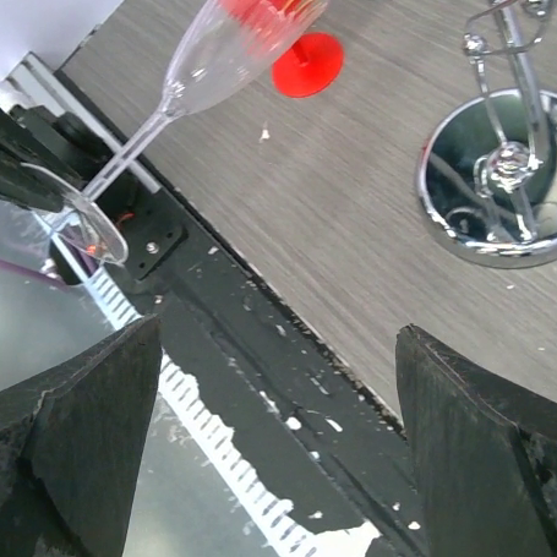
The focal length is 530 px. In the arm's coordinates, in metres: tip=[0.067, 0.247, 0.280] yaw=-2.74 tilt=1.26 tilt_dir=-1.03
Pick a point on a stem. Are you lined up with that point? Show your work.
Stem: pixel (160, 120)
Where the gripper would land if lowered straight down: (431, 416)
Gap right in the picture ≈ -0.084 m
Gap up in the picture ≈ 0.127 m
Picture right, in the arm's axes = (cos(yaw), sin(yaw)) = (cos(-2.74), sin(-2.74)) = (-0.920, -0.391)
Picture up, in the arm's axes = (-sin(yaw), cos(yaw)) = (0.391, -0.920)
Move = gap right × picture right + gap up × picture up = -0.084 × (-0.920, -0.391) + 0.127 × (0.391, -0.920) = (0.127, -0.084) m
Goal = tip + move = (0.067, 0.247) + (0.127, -0.084) = (0.194, 0.163) m
Distance to move = √(0.127² + (-0.084)²) = 0.152 m
Lined up (within 0.02 m)? 0.152 ≥ 0.02, so no
